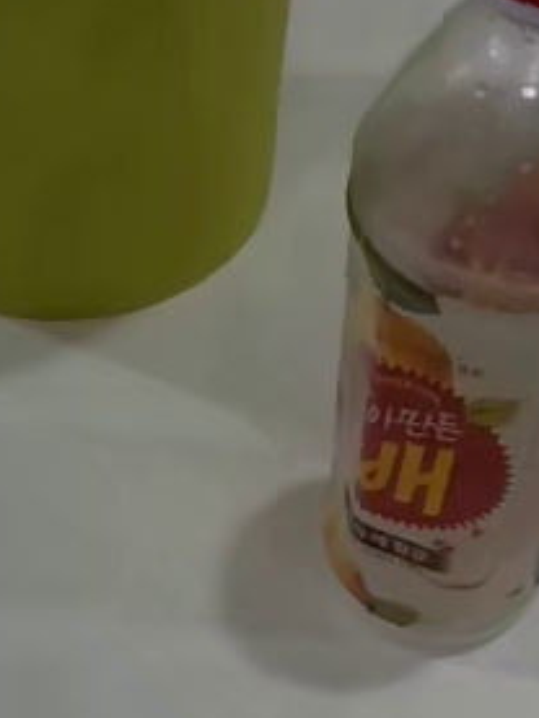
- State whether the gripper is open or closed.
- The gripper can't be seen in this photo, so I can't tell whether it is open or closed.
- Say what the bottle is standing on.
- The bottle is standing on a white surface.
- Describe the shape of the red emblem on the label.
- Round with a jagged, zigzag edge
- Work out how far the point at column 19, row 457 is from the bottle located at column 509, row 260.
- A straight line from the point at column 19, row 457 to the bottle located at column 509, row 260 would be 203 mm long.
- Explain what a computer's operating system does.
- An operating system manages a computer's hardware and lets other programs run on it.
